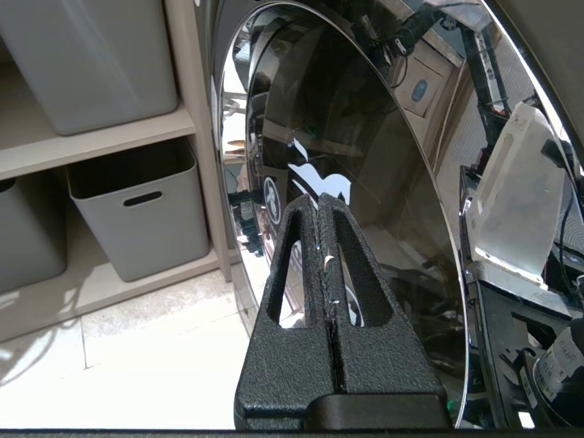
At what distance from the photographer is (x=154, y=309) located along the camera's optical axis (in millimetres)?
954

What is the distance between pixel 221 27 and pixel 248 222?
9.70 inches

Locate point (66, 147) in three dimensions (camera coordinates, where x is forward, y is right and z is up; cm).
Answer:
(68.7, -40.5, 12.7)

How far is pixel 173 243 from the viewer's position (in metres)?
0.929

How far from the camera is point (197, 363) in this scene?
86.6 cm

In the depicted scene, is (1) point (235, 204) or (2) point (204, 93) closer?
(1) point (235, 204)

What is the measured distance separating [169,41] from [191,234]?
43.0cm

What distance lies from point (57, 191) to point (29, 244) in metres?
0.233

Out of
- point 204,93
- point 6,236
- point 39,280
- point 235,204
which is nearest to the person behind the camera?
point 235,204

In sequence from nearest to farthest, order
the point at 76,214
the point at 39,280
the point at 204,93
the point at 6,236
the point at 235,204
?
1. the point at 235,204
2. the point at 204,93
3. the point at 6,236
4. the point at 39,280
5. the point at 76,214

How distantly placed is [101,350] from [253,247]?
56.9 centimetres

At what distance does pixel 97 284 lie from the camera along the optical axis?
0.956 m

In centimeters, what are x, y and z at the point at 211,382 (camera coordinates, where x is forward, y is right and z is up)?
(83.7, -17.7, -35.5)

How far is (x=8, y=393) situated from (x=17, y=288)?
0.245 meters

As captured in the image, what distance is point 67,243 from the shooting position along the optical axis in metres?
1.027

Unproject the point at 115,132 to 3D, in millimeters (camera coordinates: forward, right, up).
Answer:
(717, -329, 159)

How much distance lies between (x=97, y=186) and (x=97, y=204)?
0.468 feet

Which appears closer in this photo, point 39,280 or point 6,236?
point 6,236

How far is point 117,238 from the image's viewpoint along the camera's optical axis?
844 millimetres

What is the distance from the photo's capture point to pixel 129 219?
2.692ft

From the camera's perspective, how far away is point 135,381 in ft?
2.744

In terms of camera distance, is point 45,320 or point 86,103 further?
point 45,320

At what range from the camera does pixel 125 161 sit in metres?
0.952
